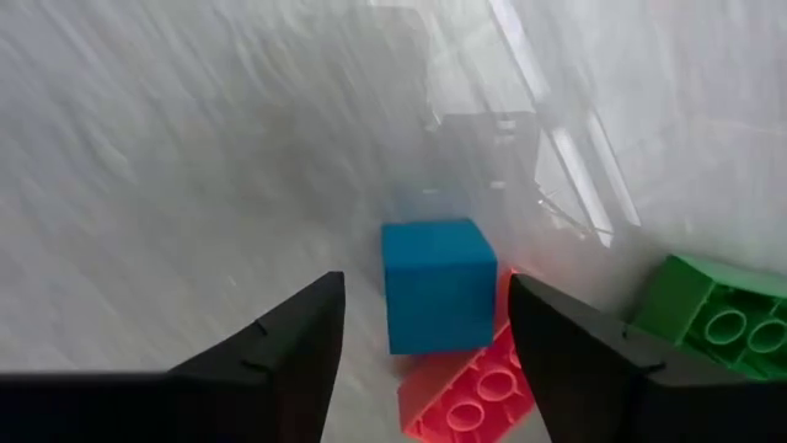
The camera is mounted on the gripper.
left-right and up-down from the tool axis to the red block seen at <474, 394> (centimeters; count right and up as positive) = (1.7, -4.6)
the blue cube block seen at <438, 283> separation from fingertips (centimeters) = 0.4
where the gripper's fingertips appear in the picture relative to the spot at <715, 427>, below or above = above
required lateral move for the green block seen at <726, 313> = right
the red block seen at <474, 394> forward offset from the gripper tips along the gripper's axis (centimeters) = 1.0
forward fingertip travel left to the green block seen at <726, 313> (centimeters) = 1.2
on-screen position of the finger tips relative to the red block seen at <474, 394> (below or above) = above
